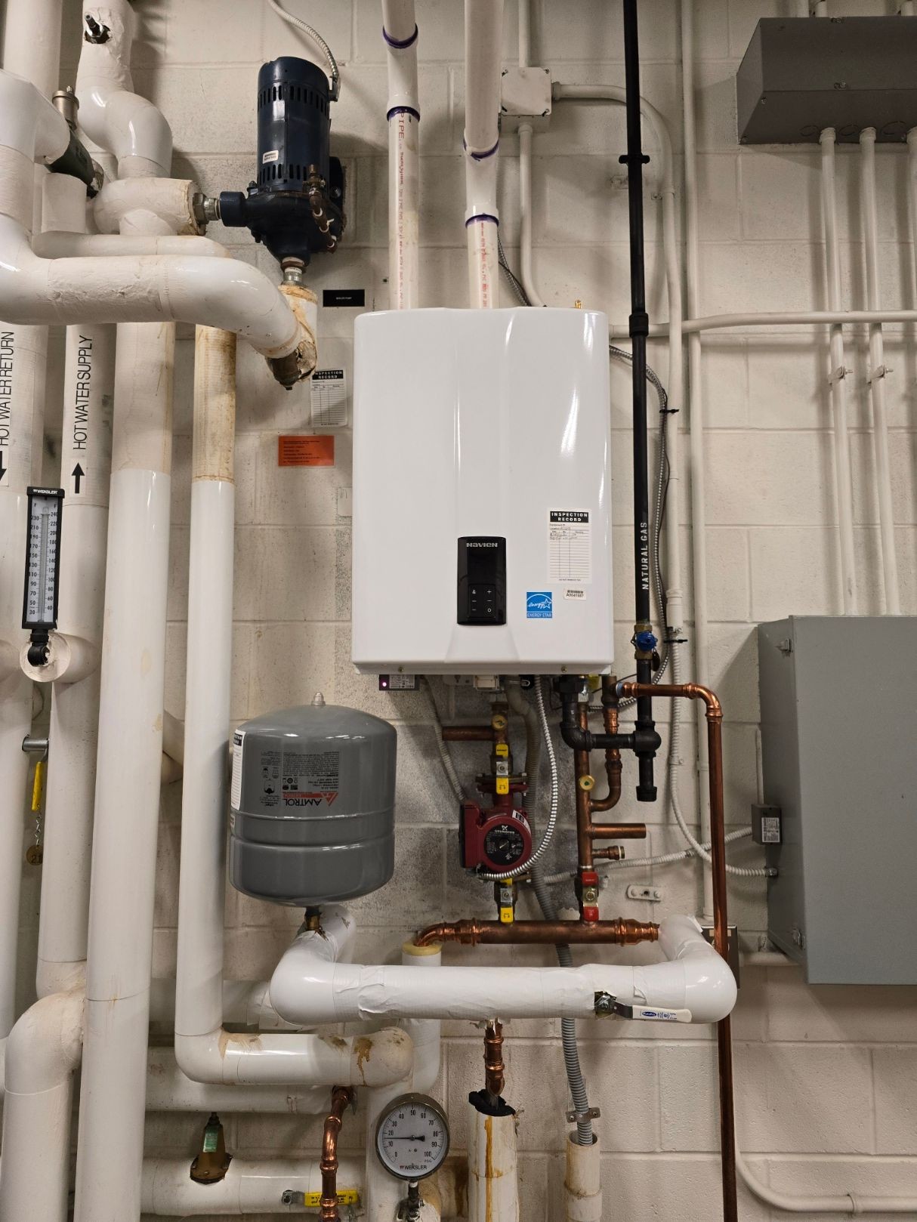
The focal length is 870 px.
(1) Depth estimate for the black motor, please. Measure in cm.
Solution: 165
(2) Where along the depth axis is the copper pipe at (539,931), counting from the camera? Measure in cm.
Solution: 161
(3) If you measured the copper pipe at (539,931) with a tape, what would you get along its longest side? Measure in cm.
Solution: 45
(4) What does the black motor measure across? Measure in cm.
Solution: 23
